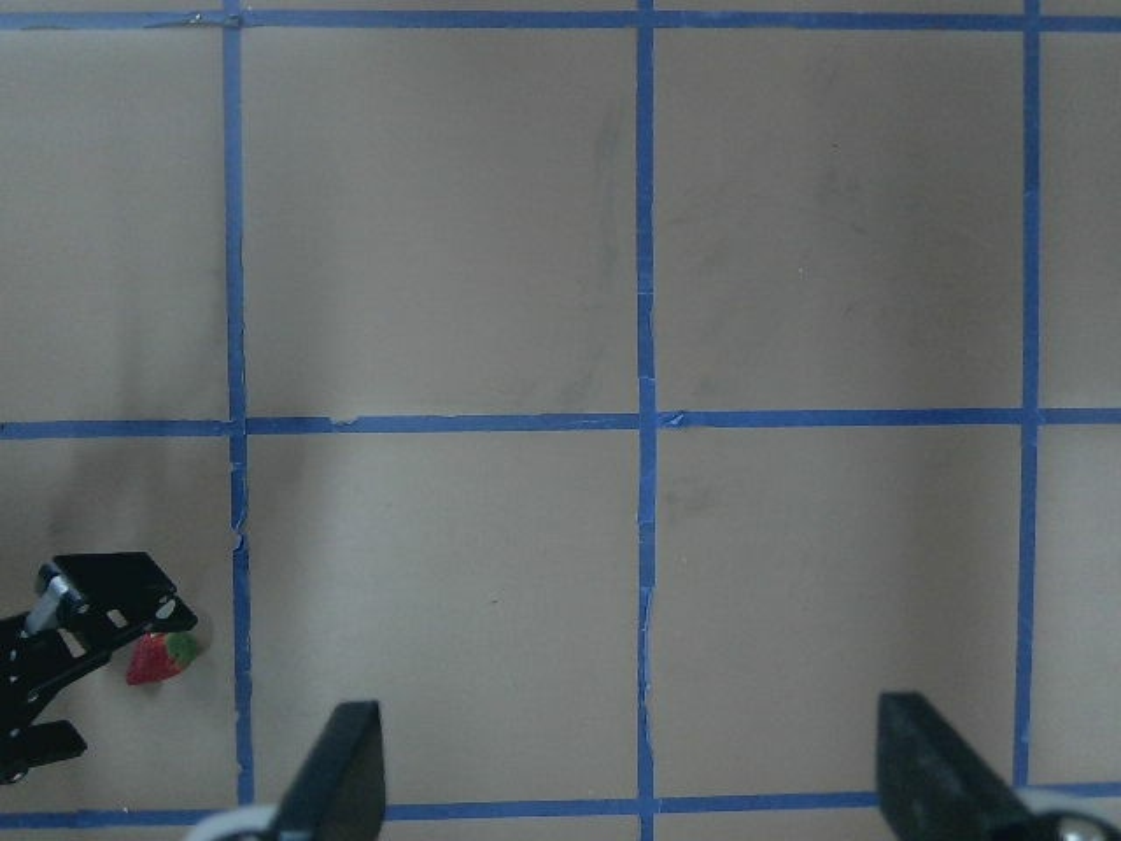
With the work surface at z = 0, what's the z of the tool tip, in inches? To bring its tips level with the work surface, the hand must descend 13.1 inches.
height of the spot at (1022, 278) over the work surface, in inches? The spot at (1022, 278) is 0.0 inches above the work surface.
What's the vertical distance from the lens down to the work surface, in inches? The camera is 19.3 inches above the work surface.
